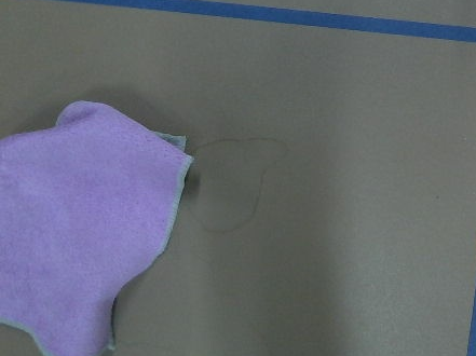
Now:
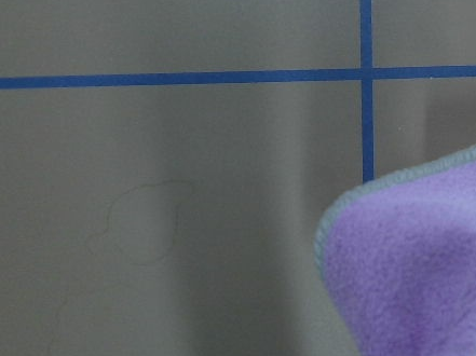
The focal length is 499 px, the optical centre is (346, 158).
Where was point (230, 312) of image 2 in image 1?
[308, 302]
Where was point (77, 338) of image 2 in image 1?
[128, 305]
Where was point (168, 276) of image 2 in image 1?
[242, 250]
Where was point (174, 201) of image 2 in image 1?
[260, 162]
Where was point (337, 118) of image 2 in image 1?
[470, 89]
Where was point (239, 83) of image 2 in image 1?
[356, 31]
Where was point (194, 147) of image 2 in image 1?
[292, 101]
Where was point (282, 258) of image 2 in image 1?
[378, 248]
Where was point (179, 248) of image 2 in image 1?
[259, 219]
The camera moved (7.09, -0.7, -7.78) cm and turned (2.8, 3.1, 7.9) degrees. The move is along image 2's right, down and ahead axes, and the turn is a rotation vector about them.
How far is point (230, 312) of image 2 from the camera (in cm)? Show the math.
Same point in image 1: (308, 302)
Lens distortion: small
With the camera's turn undone = (308, 302) rotated by (-2.8, -3.1, -7.9) degrees = (302, 335)
Parallax in x = 302 - 230 = 72 px
Pixels from centre = 302 - 346 = -44 px
Depth = (focal length * move right - pixels from centre * move ahead) / parallax = (499 * 7.09 - (-44) * (-7.78)) / 72 = (3537.91 - 342.32) / 72 = 3195.59 / 72 = 44.4 cm
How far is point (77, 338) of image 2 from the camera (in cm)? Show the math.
Same point in image 1: (128, 305)
Lens distortion: small
With the camera's turn undone = (128, 305) rotated by (-2.8, -3.1, -7.9) degrees = (116, 368)
Parallax in x = 116 - 77 = 39 px
Pixels from centre = 116 - 346 = -230 px
Depth = (focal length * move right - pixels from centre * move ahead) / parallax = (499 * 7.09 - (-230) * (-7.78)) / 39 = (3537.91 - 1789.4) / 39 = 1748.51 / 39 = 44.8 cm
